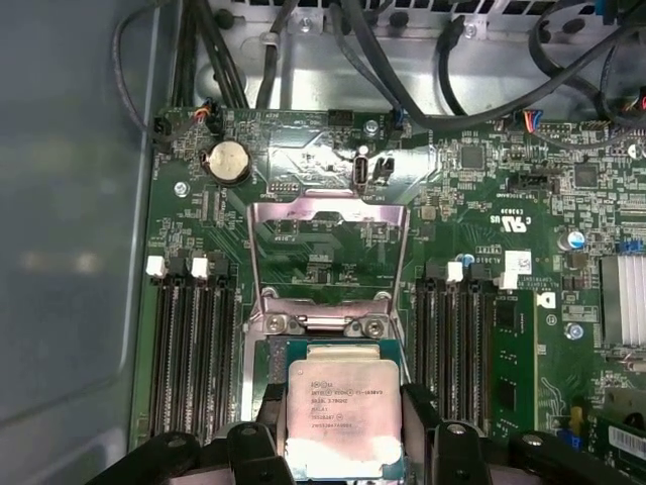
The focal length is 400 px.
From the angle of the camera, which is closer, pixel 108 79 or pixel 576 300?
pixel 108 79

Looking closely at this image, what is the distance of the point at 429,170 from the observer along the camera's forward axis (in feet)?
0.665

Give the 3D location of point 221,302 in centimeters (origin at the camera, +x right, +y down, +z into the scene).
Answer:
(-4.7, 2.7, 19.2)

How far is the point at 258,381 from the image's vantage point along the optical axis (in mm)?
188

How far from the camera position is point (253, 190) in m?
0.201

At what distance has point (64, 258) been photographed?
14.2 centimetres

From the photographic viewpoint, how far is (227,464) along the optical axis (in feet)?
0.334

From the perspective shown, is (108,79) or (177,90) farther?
(177,90)

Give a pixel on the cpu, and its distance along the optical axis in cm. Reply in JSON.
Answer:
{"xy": [343, 414], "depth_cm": 15.1}

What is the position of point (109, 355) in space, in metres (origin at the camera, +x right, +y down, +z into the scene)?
(-0.092, 0.047, 0.173)

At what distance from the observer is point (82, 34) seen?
0.147 m

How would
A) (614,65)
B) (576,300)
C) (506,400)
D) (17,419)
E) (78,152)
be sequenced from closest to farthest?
(17,419)
(78,152)
(506,400)
(576,300)
(614,65)

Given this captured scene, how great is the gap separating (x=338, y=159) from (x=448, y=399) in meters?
0.128

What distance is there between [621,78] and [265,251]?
0.218 metres

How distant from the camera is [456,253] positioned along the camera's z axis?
0.647 ft

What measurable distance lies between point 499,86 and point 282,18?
0.126 metres

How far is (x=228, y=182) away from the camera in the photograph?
0.652ft
